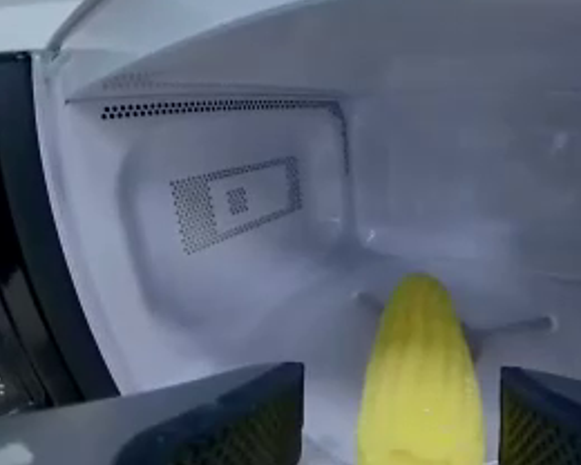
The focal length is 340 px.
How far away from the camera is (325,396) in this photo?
0.186 m

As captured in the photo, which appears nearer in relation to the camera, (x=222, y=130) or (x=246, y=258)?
(x=222, y=130)

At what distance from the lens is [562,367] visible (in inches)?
6.00

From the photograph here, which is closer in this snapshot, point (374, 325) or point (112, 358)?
point (112, 358)

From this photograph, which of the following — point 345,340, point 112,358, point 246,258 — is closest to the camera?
point 112,358

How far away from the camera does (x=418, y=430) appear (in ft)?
0.332

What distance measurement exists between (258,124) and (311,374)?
0.200 m

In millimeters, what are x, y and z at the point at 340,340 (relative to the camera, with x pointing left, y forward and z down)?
(-33, 236, 78)

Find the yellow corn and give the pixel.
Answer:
(421,392)

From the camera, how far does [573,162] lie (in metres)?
0.212

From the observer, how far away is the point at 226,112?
0.251 metres

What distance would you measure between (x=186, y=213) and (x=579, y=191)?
31.9 cm

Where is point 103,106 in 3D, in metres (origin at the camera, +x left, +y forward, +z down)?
(0.102, 0.174, -0.063)

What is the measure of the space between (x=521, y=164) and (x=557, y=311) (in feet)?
0.449

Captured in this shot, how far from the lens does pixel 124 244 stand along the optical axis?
0.655 ft

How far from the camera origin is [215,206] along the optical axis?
28.2 cm

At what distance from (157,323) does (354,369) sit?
12.6 cm

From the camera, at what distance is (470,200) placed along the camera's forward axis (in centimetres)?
29.6
